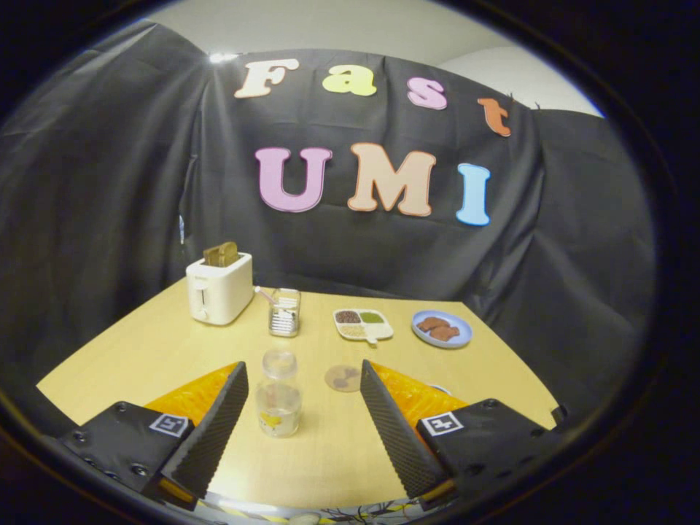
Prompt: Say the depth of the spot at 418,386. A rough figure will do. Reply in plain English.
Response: From the viewpoint of this photo, the spot at 418,386 is 0.11 m away.

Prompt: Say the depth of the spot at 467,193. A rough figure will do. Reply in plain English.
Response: From the viewpoint of this photo, the spot at 467,193 is 0.94 m away.

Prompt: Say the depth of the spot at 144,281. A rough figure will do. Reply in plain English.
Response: From the viewpoint of this photo, the spot at 144,281 is 0.67 m away.

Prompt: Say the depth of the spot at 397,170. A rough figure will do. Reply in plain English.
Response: From the viewpoint of this photo, the spot at 397,170 is 0.89 m away.

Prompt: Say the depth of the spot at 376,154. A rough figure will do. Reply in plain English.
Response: From the viewpoint of this photo, the spot at 376,154 is 0.87 m away.

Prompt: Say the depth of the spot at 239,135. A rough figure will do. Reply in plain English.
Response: From the viewpoint of this photo, the spot at 239,135 is 0.80 m away.

